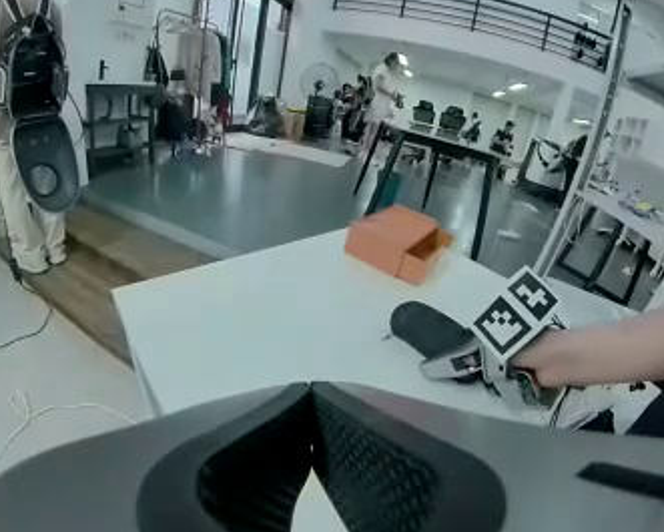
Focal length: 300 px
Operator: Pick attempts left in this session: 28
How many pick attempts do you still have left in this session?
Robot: I have 28 pick attempts left in this session.
Operator: Is the distance from the camera to the case at <428, 324> smaller than the distance from the camera to the surface at <193, 346>? (yes/no)
Robot: no
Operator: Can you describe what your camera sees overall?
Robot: I see a white table with an orange box on it, and an arm reaching in from the right with a device bearing black-and-white square markers. Dark gripper jaws fill the bottom of the view. Behind the table is a large indoor room with a dark-topped table, a clothes rack, a fan, people and an upper railing.
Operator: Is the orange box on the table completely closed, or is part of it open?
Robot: Part of the orange box is open, at its right-hand end.
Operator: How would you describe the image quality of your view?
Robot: Slightly soft, with wide-angle distortion.
